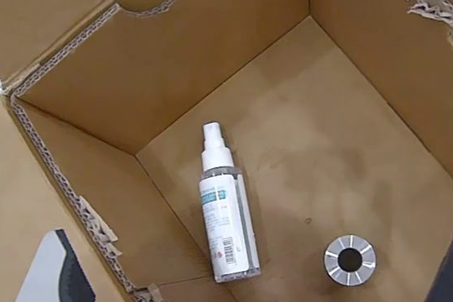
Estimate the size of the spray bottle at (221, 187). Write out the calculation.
Real size ≈ 13.7 cm
Edges: (210, 122), (238, 278)
Size in pixels = √((238 − 210)² + (278 − 122)²) = 158 px
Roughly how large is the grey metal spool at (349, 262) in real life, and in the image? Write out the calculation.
Real size ≈ 3.8 cm
Edges: (349, 234), (349, 286)
Size in pixels = 286 − 234 = 52 px
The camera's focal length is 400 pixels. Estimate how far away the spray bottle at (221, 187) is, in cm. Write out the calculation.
Distance from the camera = focal length × real size / size in pixels = 400 × 13.7 / 158 = 34.7 cm
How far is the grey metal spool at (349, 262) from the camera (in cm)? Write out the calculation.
Distance from the camera = focal length × real size / size in pixels = 400 × 3.8 / 52 = 29.2 cm
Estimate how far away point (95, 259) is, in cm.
21.2
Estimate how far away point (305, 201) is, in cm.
35.8
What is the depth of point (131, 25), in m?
0.254
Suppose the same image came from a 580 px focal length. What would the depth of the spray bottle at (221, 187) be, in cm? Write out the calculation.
Distance from the camera = focal length × real size / size in pixels = 580 × 13.7 / 158 = 50.3 cm
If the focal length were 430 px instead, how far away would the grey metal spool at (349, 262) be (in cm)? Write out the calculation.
Distance from the camera = focal length × real size / size in pixels = 430 × 3.8 / 52 = 31.4 cm
